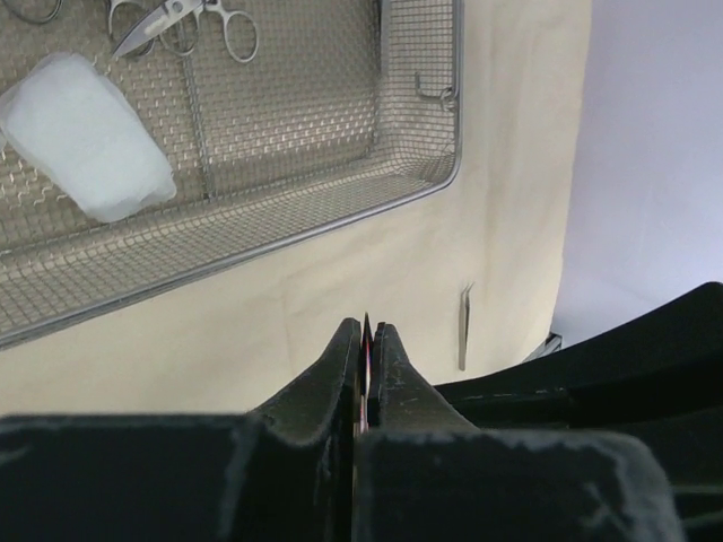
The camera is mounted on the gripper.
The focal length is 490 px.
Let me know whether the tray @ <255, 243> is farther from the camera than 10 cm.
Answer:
Yes
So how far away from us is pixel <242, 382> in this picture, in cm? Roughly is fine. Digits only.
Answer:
37
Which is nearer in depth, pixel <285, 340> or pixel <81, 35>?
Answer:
pixel <81, 35>
